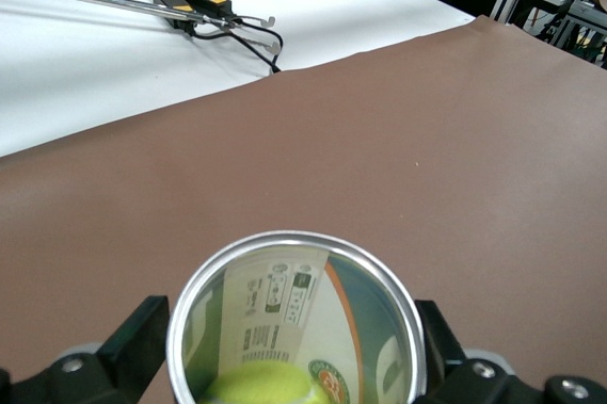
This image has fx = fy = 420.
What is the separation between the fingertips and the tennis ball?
From the end effector fingertips to the tennis ball it is 4.2 cm.
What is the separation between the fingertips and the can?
From the end effector fingertips to the can it is 1.0 cm.
